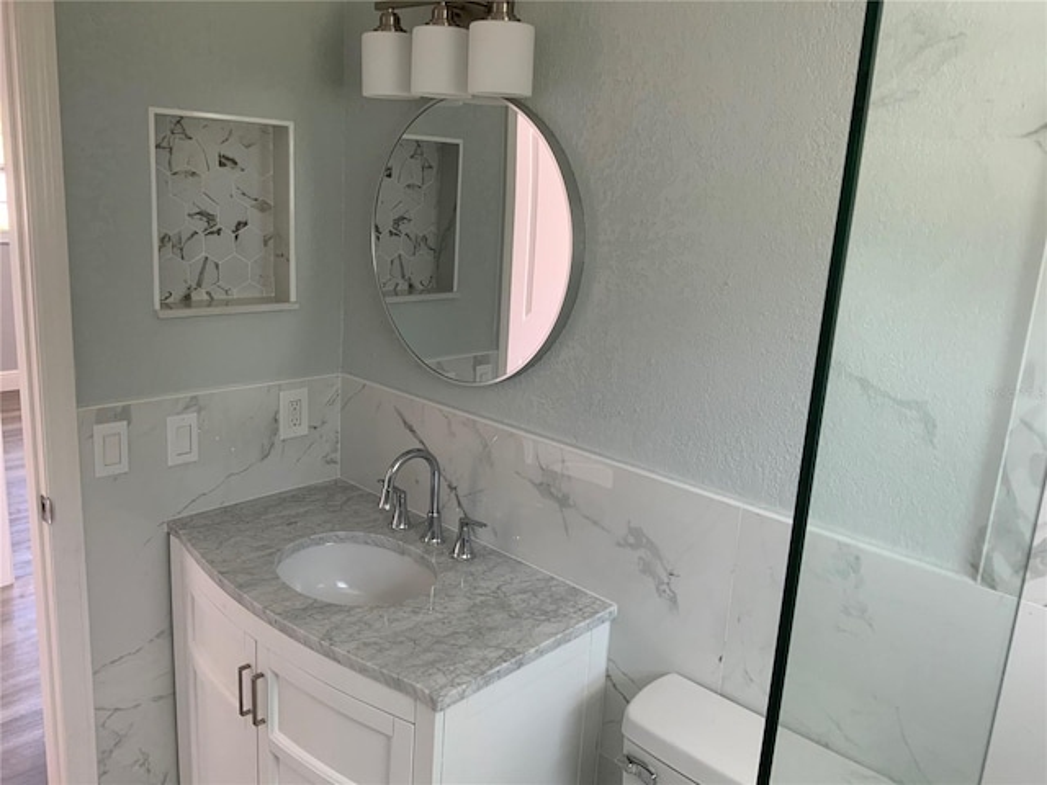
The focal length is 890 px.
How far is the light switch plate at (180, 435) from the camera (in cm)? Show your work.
Endpoints: (181, 414), (182, 464)
True size ~ 11.3 cm
Size in the image = sqrt((182 - 181)**2 + (464 - 414)**2) = 50 px
Depth = focal length * true size / size in the image = 890 * 11.3 / 50 = 201.1 cm
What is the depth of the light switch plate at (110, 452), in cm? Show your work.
Endpoints: (110, 422), (111, 476)
True size ~ 11.3 cm
Size in the image = sqrt((111 - 110)**2 + (476 - 422)**2) = 54 px
Depth = focal length * true size / size in the image = 890 * 11.3 / 54 = 186.2 cm
